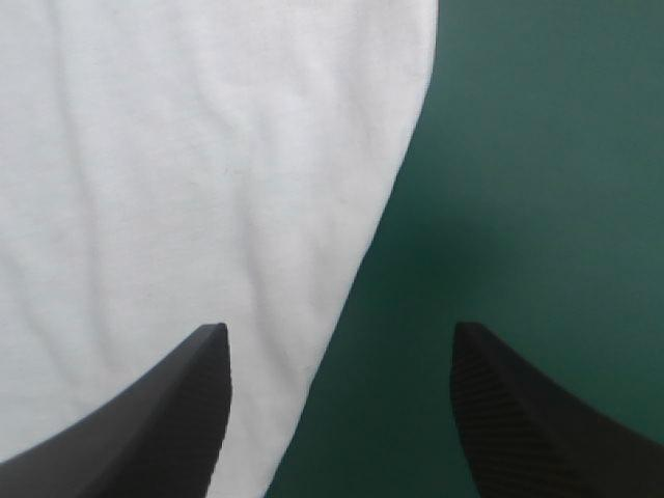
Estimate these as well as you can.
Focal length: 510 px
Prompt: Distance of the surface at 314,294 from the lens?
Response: Depth: 19.1 cm.

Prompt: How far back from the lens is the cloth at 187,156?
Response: About 18.6 cm.

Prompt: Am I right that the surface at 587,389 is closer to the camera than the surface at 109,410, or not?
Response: no

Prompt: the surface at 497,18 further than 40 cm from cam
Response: no

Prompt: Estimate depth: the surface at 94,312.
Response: Maybe 20.3 cm.

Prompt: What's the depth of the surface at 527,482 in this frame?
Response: Roughly 8.0 cm from the viewpoint.

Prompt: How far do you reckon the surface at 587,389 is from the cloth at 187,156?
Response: Looks like 16.6 cm.

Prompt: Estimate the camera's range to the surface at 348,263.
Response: Around 18.8 cm.

